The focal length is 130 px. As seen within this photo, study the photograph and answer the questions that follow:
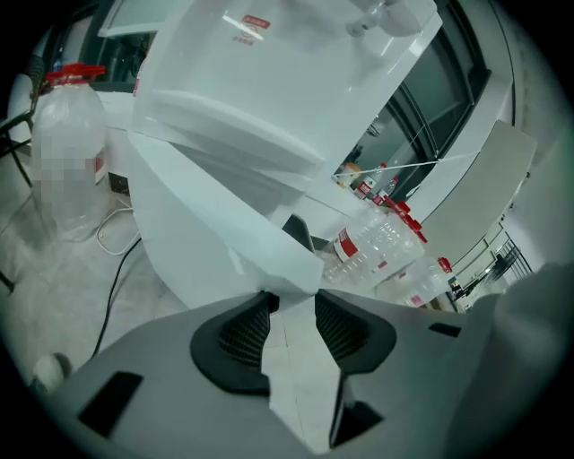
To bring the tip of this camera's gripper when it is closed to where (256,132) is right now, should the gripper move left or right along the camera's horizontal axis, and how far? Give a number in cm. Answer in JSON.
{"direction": "left", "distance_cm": 4.1}

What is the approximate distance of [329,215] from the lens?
64.1 cm

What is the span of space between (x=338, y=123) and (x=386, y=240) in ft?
1.74

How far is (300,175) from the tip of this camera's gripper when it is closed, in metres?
0.15

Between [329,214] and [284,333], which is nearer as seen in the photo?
[284,333]

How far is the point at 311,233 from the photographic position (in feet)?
2.31

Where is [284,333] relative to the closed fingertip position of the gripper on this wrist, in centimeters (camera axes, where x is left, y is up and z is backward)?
(2.1, -30.5, -28.0)

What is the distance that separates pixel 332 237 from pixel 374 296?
0.53 m

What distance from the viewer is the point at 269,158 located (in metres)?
0.15

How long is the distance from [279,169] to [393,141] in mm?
1384

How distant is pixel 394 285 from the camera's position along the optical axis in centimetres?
73.5

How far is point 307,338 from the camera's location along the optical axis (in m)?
0.41

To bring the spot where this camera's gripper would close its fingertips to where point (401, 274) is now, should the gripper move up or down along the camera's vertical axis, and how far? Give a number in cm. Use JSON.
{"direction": "down", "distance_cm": 26.7}

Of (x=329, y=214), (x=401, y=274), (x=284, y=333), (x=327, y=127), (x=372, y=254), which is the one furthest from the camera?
(x=401, y=274)

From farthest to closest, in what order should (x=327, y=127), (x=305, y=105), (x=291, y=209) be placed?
(x=291, y=209)
(x=327, y=127)
(x=305, y=105)

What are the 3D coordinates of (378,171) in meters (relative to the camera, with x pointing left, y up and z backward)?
(-0.459, 0.284, -0.586)

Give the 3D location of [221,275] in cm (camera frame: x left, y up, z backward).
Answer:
(5.4, -3.9, -9.9)

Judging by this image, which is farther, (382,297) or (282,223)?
(382,297)

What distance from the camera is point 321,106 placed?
0.480 feet

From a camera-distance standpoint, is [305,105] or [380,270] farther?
[380,270]

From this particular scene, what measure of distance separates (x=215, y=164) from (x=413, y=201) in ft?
4.57

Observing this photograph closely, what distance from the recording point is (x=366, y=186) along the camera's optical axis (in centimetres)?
62.2

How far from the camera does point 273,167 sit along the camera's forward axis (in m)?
0.17

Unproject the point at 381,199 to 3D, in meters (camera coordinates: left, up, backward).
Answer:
(-0.527, 0.158, -0.672)

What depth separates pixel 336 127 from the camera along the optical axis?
0.16 meters

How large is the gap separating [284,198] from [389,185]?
73.3cm

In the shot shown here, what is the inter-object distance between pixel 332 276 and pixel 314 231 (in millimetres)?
251
